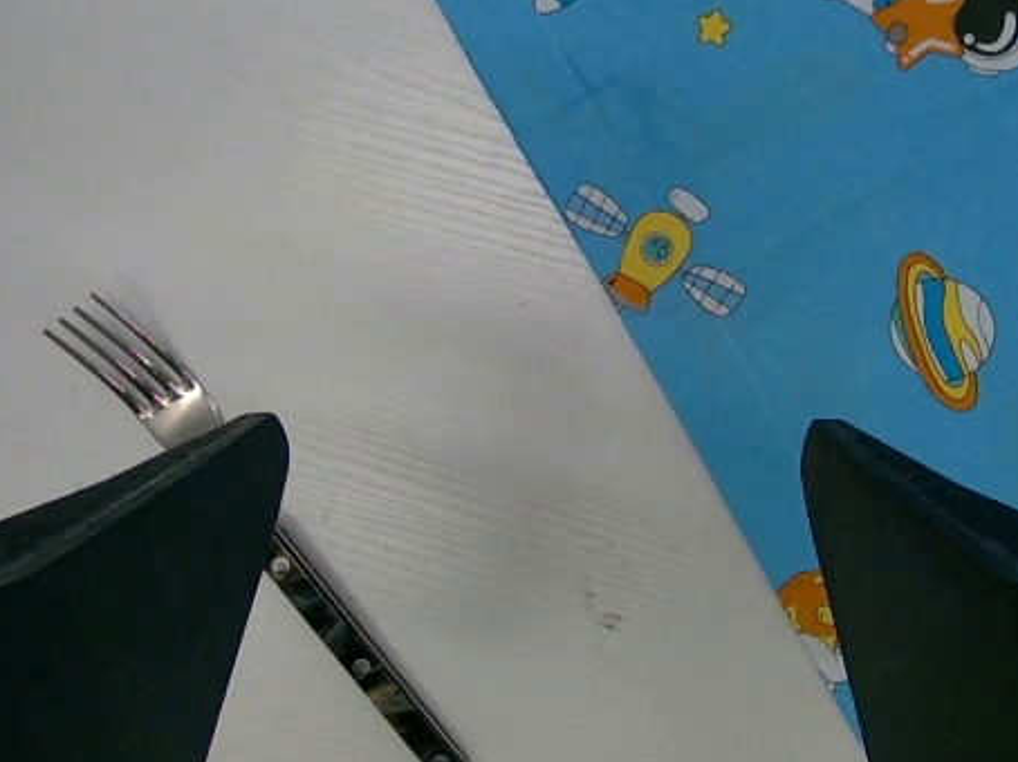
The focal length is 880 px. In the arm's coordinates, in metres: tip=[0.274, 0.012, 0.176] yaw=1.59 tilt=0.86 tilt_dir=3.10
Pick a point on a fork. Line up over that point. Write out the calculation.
Fork: at (160, 388)
Going straight down, the gripper lands at: (529, 372)
Offset right in the image ≈ -0.130 m
Offset up in the image ≈ -0.006 m
Image right, in the arm's axes = (cos(yaw), sin(yaw)) = (cos(1.59), sin(1.59)) = (-0.019, 1.000)
Image up, in the arm's axes = (-sin(yaw), cos(yaw)) = (-1.000, -0.019)
Move = offset right * image right + offset up * image up = -0.130 * (-0.019, 1.000) + (-0.006) * (-1.000, -0.019) = (0.008, -0.130) m
Goal = tip + move = (0.274, 0.012) + (0.008, -0.130) = (0.282, -0.118) m
Length of the move = sqrt(0.008^2 + (-0.130)^2) = 0.130 m
Lined up to begin with (within 0.02 m)? 0.130 >= 0.02, so no
